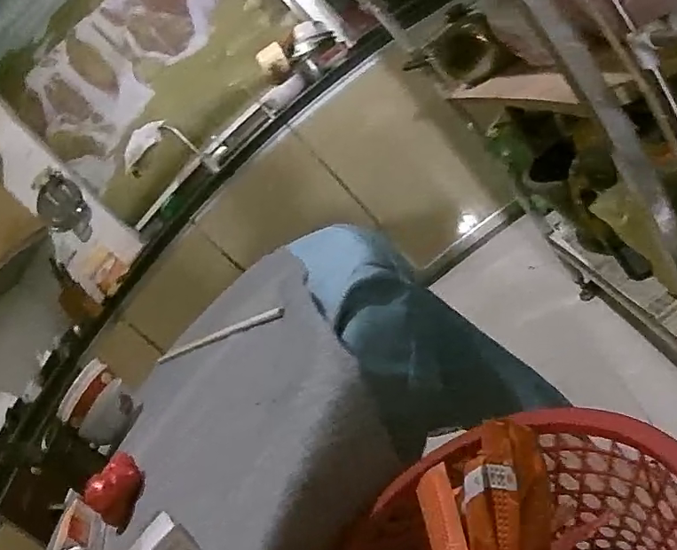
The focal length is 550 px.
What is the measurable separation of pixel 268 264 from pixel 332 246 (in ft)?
0.769

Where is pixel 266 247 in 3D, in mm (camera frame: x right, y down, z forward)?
(-236, -95, 1790)

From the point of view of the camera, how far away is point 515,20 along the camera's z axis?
612 mm

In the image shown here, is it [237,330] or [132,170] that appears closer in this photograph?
[237,330]

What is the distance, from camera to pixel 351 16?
5.554 feet

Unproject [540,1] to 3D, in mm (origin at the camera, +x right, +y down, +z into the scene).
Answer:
(148, -247, 407)

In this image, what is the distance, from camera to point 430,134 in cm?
167.6

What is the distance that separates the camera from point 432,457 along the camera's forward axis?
11.29 inches

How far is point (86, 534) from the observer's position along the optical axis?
1.682 feet

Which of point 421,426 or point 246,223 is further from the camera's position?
point 246,223

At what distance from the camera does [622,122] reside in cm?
43.7

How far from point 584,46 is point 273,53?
1.663m

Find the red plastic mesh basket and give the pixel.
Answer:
[644, 498]

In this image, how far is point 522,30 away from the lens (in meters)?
0.623

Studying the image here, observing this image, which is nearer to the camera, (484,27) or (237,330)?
(237,330)

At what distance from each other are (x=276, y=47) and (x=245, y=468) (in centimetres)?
184.6

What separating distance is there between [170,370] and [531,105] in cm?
64.0

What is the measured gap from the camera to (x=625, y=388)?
899 mm
